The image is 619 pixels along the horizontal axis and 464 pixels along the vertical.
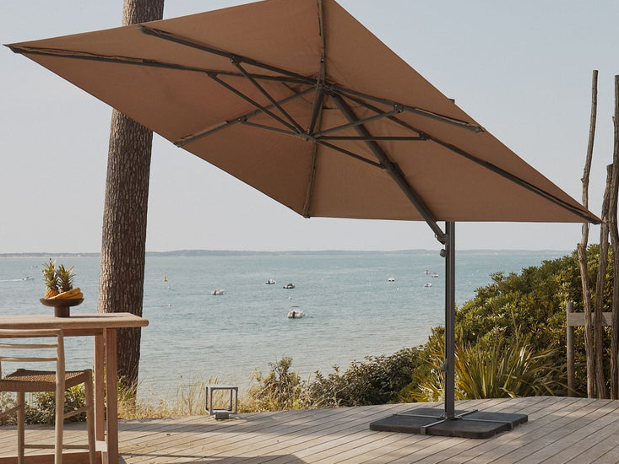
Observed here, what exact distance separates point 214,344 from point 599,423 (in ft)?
87.2

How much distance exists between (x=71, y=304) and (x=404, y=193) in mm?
2047

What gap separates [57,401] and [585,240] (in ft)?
13.6

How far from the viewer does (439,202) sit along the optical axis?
466cm

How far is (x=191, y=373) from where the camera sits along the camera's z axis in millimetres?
23548

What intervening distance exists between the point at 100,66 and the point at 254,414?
9.34ft

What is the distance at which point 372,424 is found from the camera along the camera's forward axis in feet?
15.8

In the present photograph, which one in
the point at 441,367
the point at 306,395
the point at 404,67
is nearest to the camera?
the point at 404,67

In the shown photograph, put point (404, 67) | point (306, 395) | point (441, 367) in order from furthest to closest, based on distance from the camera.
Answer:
point (306, 395) > point (441, 367) > point (404, 67)

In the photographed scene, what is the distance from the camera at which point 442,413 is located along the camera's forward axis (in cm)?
506

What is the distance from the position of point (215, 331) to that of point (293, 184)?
28827 mm

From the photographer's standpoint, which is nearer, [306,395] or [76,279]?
[306,395]

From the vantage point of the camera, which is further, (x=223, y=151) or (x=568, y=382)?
(x=568, y=382)

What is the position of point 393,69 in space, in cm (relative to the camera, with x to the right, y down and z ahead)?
(35, -68, 312)

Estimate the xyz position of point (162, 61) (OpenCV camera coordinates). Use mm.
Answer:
(-687, -800, 3546)

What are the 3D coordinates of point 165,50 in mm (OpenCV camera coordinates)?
(-635, -801, 3335)

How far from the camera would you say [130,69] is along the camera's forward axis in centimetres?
362

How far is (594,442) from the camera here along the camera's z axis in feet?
14.3

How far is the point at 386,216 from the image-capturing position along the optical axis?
5.03 m

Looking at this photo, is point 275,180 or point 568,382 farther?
point 568,382

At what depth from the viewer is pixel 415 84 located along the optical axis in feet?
10.5

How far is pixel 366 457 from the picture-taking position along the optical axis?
405 centimetres

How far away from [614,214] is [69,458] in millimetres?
4213
